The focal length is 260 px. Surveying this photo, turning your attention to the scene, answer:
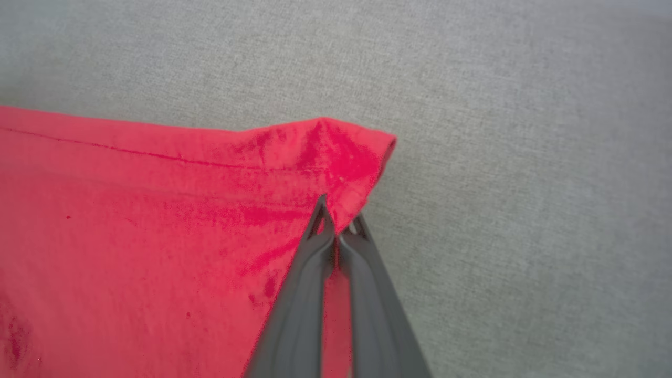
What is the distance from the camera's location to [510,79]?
0.165 meters

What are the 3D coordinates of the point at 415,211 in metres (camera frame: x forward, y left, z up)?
(0.151, -0.048, -0.016)

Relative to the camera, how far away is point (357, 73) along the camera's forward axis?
0.175m

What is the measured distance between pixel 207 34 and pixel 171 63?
0.036 m

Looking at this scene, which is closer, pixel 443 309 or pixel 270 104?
pixel 443 309

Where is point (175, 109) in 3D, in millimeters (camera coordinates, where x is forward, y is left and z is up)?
(183, 115, 55)

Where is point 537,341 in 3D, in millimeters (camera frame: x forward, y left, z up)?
(133, -110, -86)

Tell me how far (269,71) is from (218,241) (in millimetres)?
122

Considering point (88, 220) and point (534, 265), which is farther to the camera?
point (88, 220)

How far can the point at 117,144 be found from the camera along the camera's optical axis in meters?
0.186

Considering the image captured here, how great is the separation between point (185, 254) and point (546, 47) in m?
0.278

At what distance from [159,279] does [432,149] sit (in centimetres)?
18.7

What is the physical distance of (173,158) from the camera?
17.8cm

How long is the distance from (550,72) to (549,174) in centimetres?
7.2

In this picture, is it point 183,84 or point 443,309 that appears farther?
point 183,84

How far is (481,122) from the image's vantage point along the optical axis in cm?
15.9

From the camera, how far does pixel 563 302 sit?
0.135 meters

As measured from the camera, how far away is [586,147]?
0.150 metres

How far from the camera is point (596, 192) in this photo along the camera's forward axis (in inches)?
5.68

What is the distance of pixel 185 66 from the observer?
0.191 meters

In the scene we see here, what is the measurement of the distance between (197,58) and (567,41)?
0.268 metres
